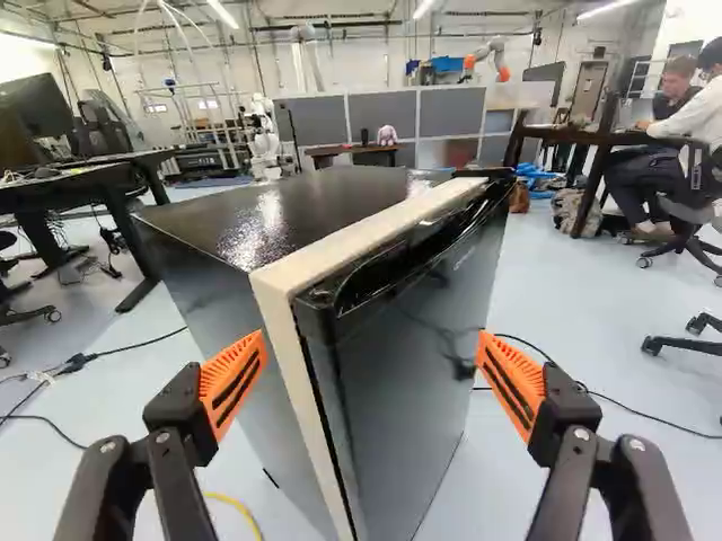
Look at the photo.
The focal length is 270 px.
The spot at (352, 117) and the spot at (280, 196): which of them is farther from the lens?
(A) the spot at (352, 117) (B) the spot at (280, 196)
(A) the spot at (352, 117)

The spot at (408, 141) and the spot at (280, 373): which of them is farther from the lens?
(A) the spot at (280, 373) (B) the spot at (408, 141)
(B) the spot at (408, 141)

The spot at (327, 142) and the spot at (328, 289): which of them is farther from the lens?
(A) the spot at (328, 289) (B) the spot at (327, 142)
(B) the spot at (327, 142)

Depth estimate for the spot at (457, 491), please.
(A) 73.5 centimeters (B) 131.2 centimeters
(A) 73.5 centimeters

Estimate how far the spot at (408, 141) lies from the spot at (457, 491) in the physical scene.
(A) 355.1 centimeters (B) 109.7 centimeters (C) 61.0 centimeters (D) 197.4 centimeters
(A) 355.1 centimeters

